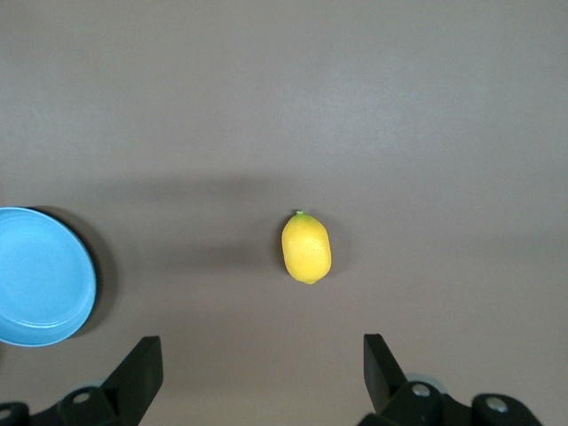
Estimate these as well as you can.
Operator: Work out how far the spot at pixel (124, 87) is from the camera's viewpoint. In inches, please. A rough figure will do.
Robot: I'd say 17 inches.
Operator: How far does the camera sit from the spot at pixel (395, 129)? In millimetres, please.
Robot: 432 millimetres from the camera.
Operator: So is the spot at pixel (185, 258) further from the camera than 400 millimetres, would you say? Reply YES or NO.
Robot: YES
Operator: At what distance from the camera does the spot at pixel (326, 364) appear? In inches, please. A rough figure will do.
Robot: That's 20 inches.
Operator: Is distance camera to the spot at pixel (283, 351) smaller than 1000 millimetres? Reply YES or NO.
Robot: YES
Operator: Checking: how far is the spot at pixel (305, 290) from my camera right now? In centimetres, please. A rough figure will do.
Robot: About 48 centimetres.
